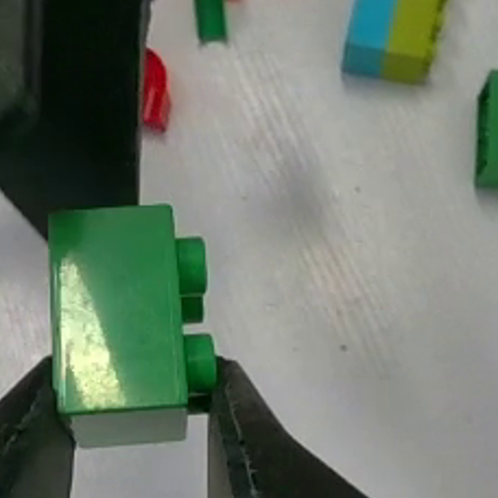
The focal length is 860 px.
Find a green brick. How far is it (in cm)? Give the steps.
Location: (125, 280)
Endpoints: (53, 330), (181, 322)
Size in pixels = sqrt((181 - 53)^2 + (330 - 322)^2) = 128 px
Physical size ≈ 1.9 cm
Depth = focal length * physical size / size in pixels = 860 * 1.9 / 128 = 12.8 cm
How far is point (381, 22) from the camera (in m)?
0.41
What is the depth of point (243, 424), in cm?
10.9
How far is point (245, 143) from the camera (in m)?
0.43
